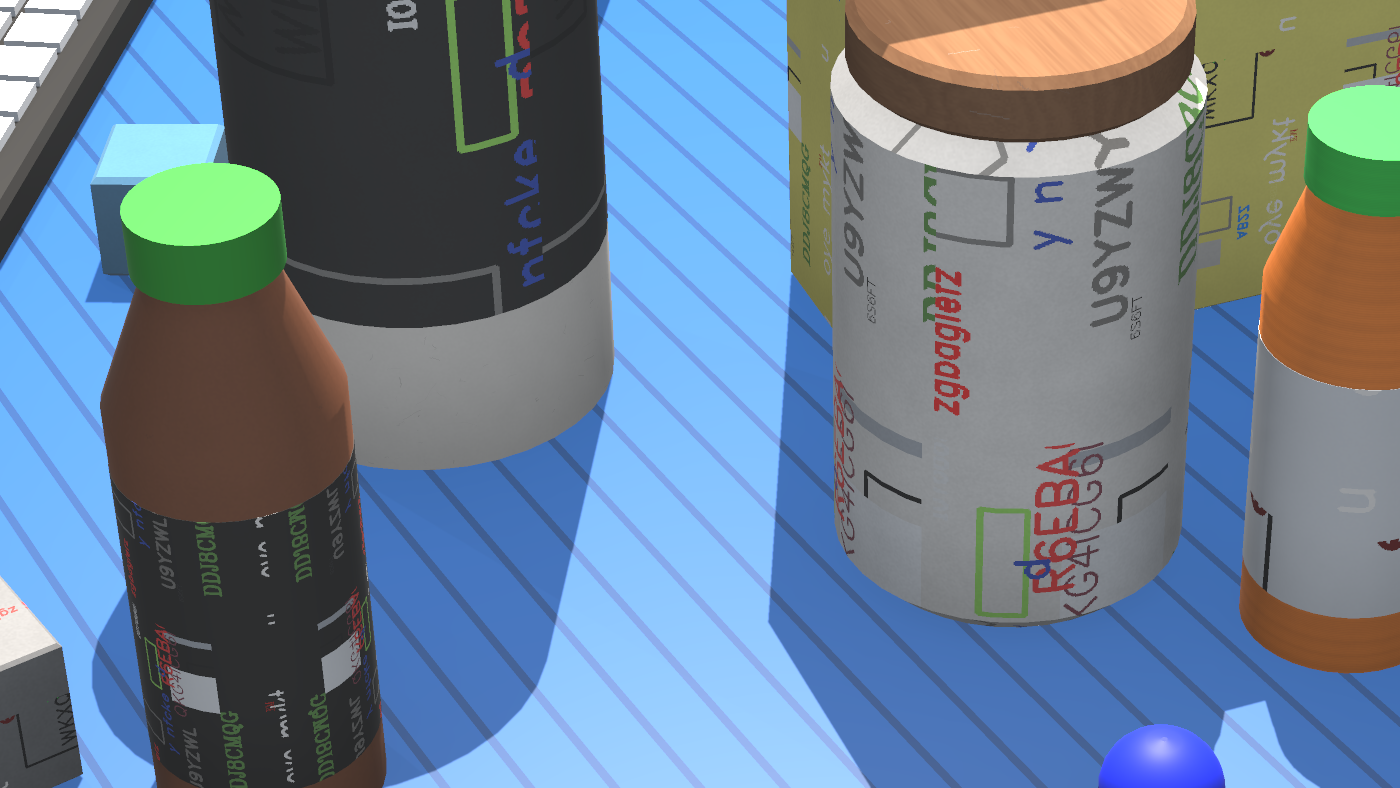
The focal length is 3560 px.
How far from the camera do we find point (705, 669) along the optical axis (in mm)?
772

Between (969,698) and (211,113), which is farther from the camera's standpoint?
(211,113)

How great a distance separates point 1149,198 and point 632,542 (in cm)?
15.7

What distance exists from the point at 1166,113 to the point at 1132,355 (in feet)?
0.17

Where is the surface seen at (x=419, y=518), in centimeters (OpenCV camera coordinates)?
(-6.5, 2.9, 82.1)

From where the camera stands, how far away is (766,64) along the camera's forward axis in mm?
993

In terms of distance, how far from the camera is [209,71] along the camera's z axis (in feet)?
3.28

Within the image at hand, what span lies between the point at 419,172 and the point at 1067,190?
0.16 meters

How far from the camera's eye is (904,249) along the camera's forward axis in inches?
28.73

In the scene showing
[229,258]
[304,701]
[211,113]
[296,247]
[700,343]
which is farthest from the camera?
[211,113]

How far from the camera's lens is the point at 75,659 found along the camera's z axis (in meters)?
0.78

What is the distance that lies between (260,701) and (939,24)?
192 millimetres

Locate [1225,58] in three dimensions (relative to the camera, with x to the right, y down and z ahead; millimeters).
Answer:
(125, -80, 844)

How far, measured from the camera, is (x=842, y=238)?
0.75 meters

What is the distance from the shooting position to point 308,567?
2.275 ft

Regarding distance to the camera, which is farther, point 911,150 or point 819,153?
point 819,153

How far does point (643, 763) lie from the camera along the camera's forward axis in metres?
0.75
